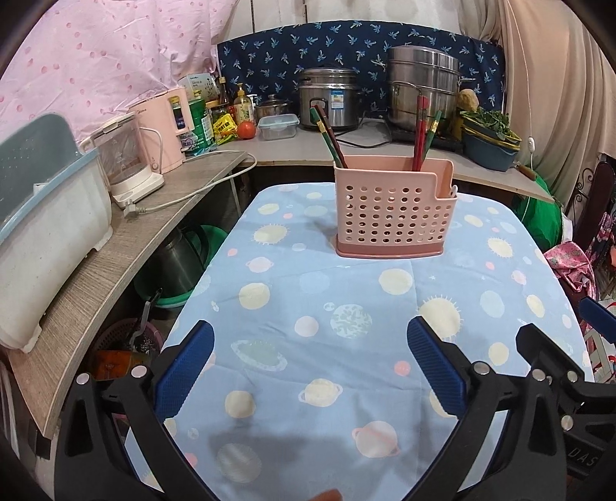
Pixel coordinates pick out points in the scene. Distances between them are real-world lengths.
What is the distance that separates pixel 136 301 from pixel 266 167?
1.958ft

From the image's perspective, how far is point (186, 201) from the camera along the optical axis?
42.9 centimetres

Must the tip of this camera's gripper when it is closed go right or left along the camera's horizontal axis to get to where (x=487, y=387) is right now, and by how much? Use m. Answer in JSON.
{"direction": "right", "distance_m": 0.060}

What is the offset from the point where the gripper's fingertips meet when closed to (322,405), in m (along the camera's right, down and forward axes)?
(0.015, 0.127, 0.078)

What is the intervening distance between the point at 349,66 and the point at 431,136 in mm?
884

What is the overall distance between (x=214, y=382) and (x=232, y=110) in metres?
1.054

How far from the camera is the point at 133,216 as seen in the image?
1.294ft

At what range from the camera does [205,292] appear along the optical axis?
0.337 metres

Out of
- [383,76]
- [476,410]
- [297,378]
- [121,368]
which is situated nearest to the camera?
[476,410]

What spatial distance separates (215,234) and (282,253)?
43.5cm

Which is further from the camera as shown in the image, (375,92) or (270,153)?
(375,92)

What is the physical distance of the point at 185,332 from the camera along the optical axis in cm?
28.2

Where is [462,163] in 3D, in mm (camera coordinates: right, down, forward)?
(500, -282, 613)

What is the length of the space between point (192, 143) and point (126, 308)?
589 mm

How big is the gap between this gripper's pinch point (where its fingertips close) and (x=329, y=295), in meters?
0.194

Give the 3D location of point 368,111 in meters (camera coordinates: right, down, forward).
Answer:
(0.301, -0.696, 1.015)

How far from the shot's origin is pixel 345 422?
0.192m

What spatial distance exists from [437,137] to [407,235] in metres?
0.593

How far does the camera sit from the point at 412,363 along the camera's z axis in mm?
232

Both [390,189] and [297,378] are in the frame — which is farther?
[390,189]

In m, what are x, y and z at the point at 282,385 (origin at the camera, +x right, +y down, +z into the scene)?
(-0.028, 0.148, 0.229)

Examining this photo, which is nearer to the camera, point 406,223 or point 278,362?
point 278,362

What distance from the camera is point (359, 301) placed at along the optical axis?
30.8 centimetres

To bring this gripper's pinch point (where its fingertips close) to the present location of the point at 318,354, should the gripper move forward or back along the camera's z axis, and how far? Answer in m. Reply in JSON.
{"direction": "forward", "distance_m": 0.125}

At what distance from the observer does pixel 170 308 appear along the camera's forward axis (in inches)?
20.60

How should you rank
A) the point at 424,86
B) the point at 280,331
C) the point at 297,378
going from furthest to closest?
the point at 424,86, the point at 280,331, the point at 297,378

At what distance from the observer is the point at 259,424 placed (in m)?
0.194
